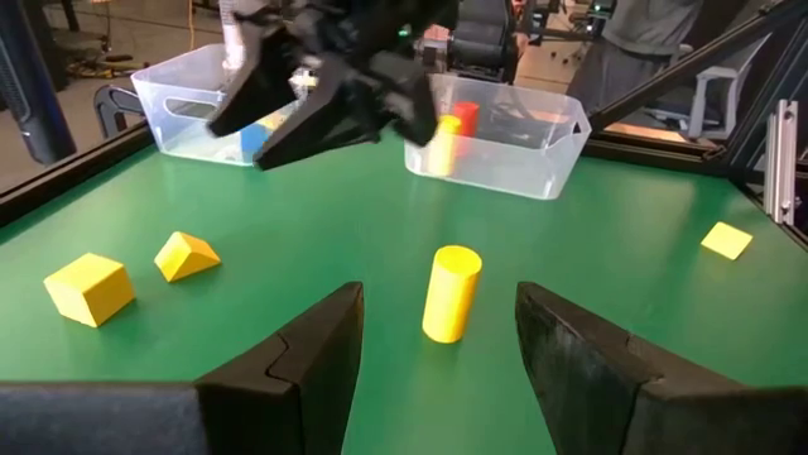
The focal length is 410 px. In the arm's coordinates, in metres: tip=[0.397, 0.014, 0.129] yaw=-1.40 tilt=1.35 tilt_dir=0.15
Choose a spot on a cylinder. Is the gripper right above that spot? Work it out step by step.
Cylinder: at (450, 293)
Spot straight below the gripper: below the picture
Error right in the picture ≈ 0.023 m
Error up in the picture ≈ 0.107 m
Picture right, in the arm's axes = (cos(yaw), sin(yaw)) = (cos(-1.40), sin(-1.40)) = (0.170, -0.985)
Picture up, in the arm's axes = (-sin(yaw), cos(yaw)) = (0.985, 0.170)
Move = error right × picture right + error up × picture up = 0.023 × (0.170, -0.985) + 0.107 × (0.985, 0.170) = (0.109, -0.004) m
Goal = tip + move = (0.397, 0.014) + (0.109, -0.004) = (0.506, 0.010) m
Distance to move = √(0.109² + (-0.004)²) = 0.109 m
Lined up (within 0.02 m)? 0.109 ≥ 0.02, so no
